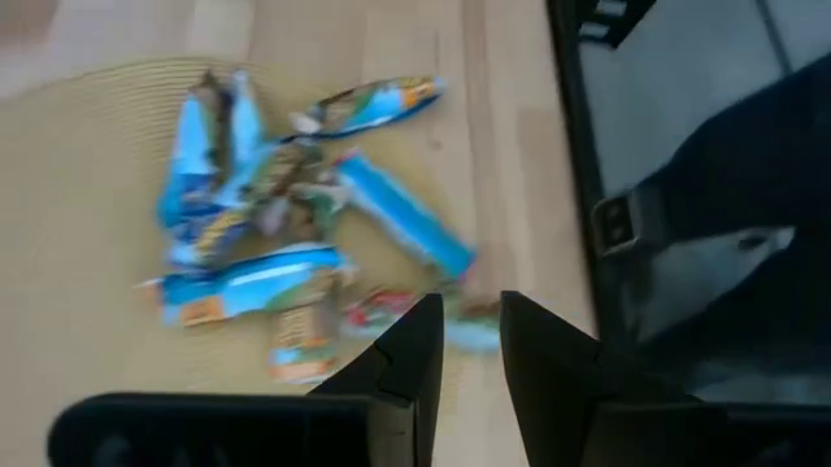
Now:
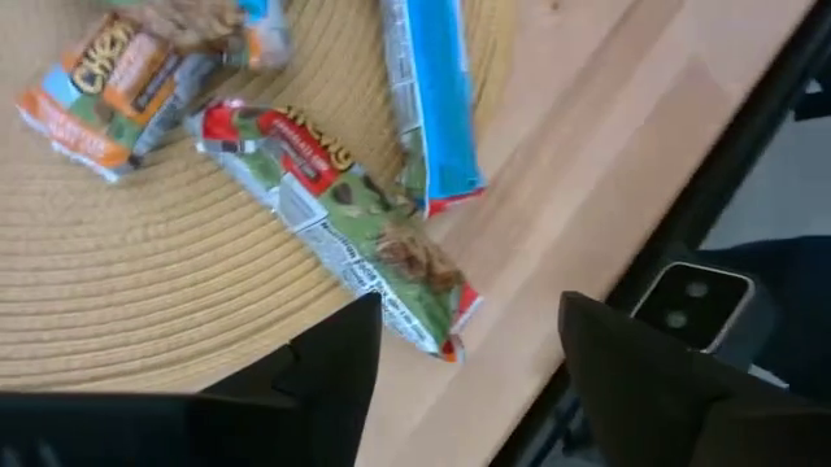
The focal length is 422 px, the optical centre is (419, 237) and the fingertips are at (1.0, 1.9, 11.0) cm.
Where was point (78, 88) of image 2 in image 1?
[295, 348]
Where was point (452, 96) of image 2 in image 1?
[430, 225]
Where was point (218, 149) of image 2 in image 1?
[362, 327]
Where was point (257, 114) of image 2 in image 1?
[370, 301]
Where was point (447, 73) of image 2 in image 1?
[419, 217]
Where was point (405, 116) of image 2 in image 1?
[417, 252]
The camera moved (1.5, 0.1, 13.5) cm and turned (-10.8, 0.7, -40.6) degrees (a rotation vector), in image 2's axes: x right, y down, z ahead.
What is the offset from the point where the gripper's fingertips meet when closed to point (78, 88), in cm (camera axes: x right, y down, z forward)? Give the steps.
In image 1: (295, 348)
Lens distortion: small
Corrected for the turn = (295, 348) rotated by (10.8, -0.7, 40.6) degrees = (276, 165)
Parallax in x = 276 − 78 = 198 px
Pixels from centre = 276 − 419 = -143 px
Depth = (focal length × move right − pixels from centre × move ahead) / parallax = (422 × 1.5 − (-143) × 13.5) / 198 = (633 − (-1930.5)) / 198 = 2563.5 / 198 = 12.9 cm
Right of the camera ≈ -10.6 cm
Down from the camera ≈ -4.6 cm
Offset = (right, down, depth) − fingertips = (-10.6, -4.6, 12.9) − (1.0, 1.9, 11.0) = (-11.6, -6.5, 1.9) cm
Between the fingers? no
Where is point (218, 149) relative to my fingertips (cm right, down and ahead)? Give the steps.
In image 1: (362, 327)
Lens distortion: small
Corrected for the turn = (362, 327) rotated by (10.8, -0.7, 40.6) degrees = (340, 193)
Parallax in x = 340 − 218 = 122 px
Pixels from centre = 340 − 419 = -79 px
Depth = (focal length × move right − pixels from centre × move ahead) / parallax = (422 × 1.5 − (-79) × 13.5) / 122 = (633 − (-1066.5)) / 122 = 1699.5 / 122 = 13.9 cm
Right of the camera = (x − centre x) × depth / focal length = (218 − 419) × 13.9 / 422 = -6.6 cm
Down from the camera = (y − centre y) × depth / focal length = (149 − 237) × 13.9 / 422 = -2.9 cm
Offset = (right, down, depth) − fingertips = (-6.6, -2.9, 13.9) − (1.0, 1.9, 11.0) = (-7.6, -4.8, 2.9) cm
Between the fingers? no
